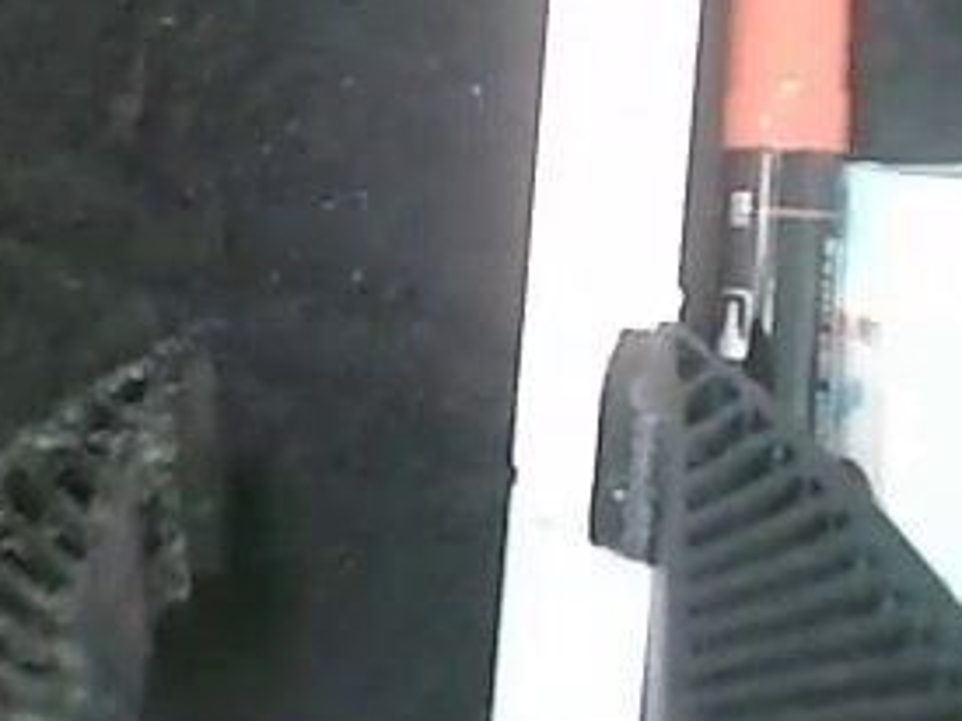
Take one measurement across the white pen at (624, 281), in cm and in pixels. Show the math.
Physical span ≈ 1.3 cm
Edge pixels: (527, 274), (680, 286)
Apparent span = √((680 − 527)² + (286 − 274)²) = 153 px
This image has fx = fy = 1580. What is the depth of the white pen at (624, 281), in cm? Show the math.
Depth = focal length × physical span ÷ apparent span = 1580 × 1.3 ÷ 153 = 13.4 cm
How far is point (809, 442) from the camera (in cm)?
11.2
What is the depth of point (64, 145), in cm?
13.5
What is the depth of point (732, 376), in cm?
11.8
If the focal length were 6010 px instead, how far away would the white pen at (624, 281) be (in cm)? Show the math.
Depth = focal length × physical span ÷ apparent span = 6010 × 1.3 ÷ 153 = 51.1 cm
